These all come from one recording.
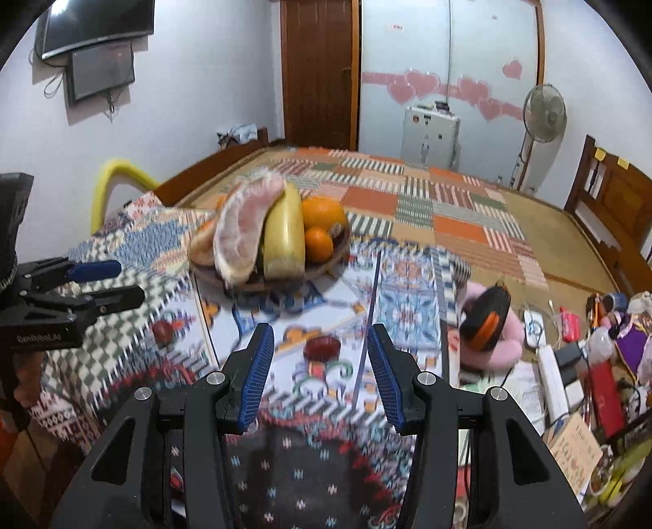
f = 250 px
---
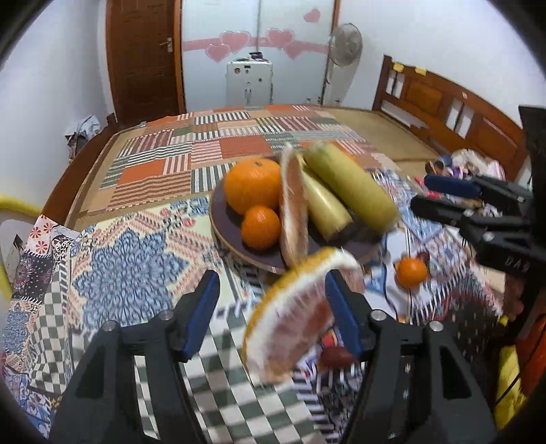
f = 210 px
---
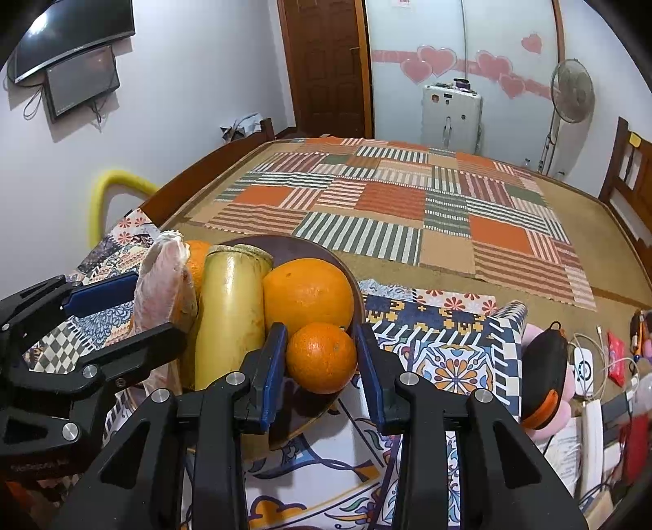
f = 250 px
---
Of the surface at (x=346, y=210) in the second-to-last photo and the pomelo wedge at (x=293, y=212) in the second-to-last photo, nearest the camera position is the pomelo wedge at (x=293, y=212) in the second-to-last photo.
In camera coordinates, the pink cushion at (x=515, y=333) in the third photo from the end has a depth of 34.1 cm.
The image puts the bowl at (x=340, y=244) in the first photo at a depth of 26.9 cm.
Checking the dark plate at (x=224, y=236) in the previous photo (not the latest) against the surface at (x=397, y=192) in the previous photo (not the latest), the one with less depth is the dark plate at (x=224, y=236) in the previous photo (not the latest).
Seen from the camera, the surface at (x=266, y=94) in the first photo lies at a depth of 216.4 cm.
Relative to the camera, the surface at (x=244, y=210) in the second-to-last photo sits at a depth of 20.0 cm.
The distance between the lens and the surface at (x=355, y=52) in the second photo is 123.7 cm.
